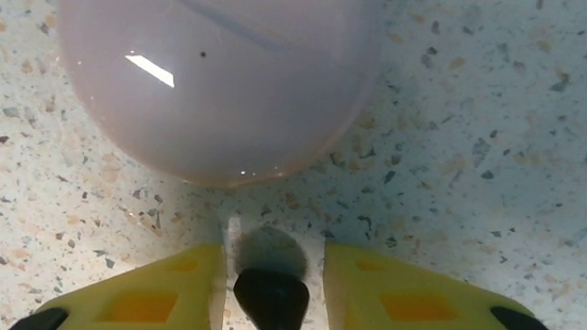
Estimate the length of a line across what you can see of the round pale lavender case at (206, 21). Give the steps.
Physical size ≈ 4.5 cm
Edge pixels: (60, 21), (375, 21)
Size in pixels = 375 − 60 = 315 px
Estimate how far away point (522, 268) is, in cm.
8.9
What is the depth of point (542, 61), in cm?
7.3
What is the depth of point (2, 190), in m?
0.093
